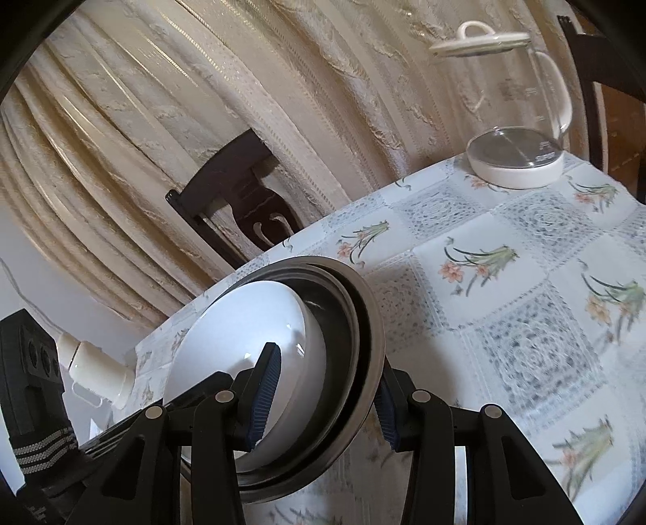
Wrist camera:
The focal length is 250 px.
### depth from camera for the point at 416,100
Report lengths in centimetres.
47.2 cm.

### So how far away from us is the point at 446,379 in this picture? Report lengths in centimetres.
15.6 cm.

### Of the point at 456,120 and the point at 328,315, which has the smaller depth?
The point at 328,315.

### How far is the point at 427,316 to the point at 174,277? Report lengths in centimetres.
79.0 cm.

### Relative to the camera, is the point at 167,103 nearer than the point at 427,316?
No.

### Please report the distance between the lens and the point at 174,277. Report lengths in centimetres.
72.3 cm.

